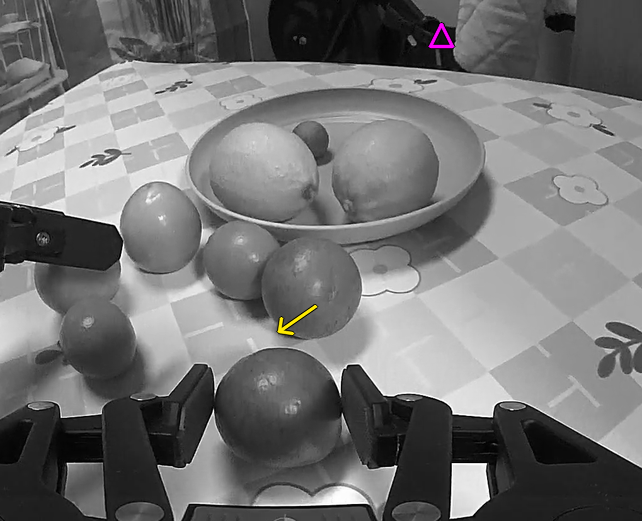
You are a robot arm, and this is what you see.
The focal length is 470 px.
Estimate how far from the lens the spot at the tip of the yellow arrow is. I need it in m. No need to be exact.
0.22 metres or so.
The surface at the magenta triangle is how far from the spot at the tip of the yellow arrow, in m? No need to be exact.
Roughly 0.98 metres in a straight line.
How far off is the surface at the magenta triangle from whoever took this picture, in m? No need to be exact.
Estimated at 0.97 metres.
